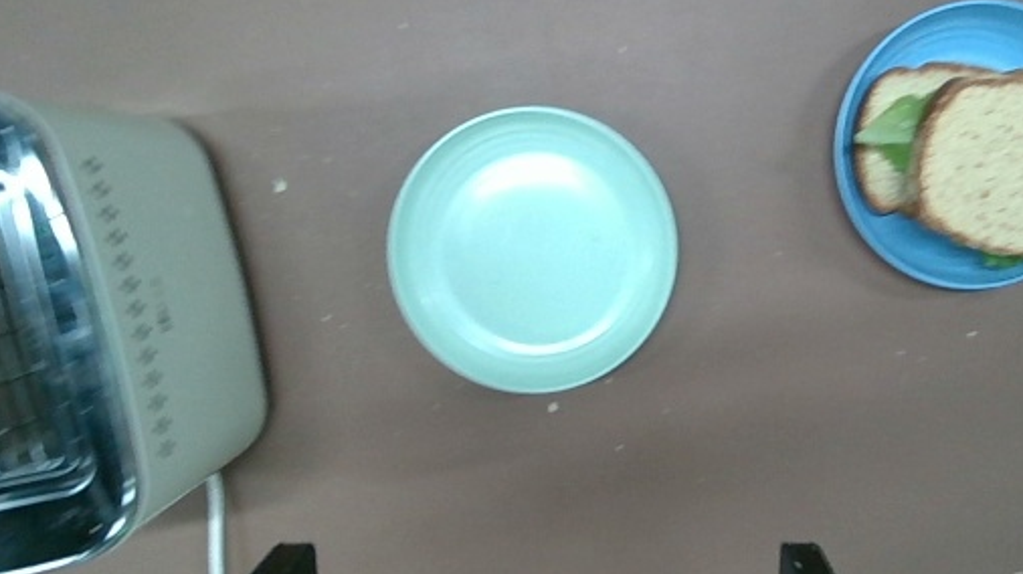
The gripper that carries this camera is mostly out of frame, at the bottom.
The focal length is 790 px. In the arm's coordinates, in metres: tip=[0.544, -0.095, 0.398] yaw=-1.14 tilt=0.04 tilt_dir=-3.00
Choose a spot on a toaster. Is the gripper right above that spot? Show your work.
Toaster: pixel (106, 387)
Going straight down, the gripper lands at: (593, 278)
Offset right in the image ≈ -0.244 m
Offset up in the image ≈ -0.025 m
Image right, in the arm's axes = (cos(yaw), sin(yaw)) = (cos(-1.14), sin(-1.14)) = (0.418, -0.909)
Image up, in the arm's axes = (-sin(yaw), cos(yaw)) = (0.909, 0.418)
Move = offset right × image right + offset up × image up = -0.244 × (0.418, -0.909) + (-0.025) × (0.909, 0.418) = (-0.125, 0.211) m
Goal = tip + move = (0.544, -0.095) + (-0.125, 0.211) = (0.419, 0.116) m
Distance to move = √((-0.125)² + 0.211²) = 0.245 m
Lined up (within 0.02 m)? 0.245 ≥ 0.02, so no
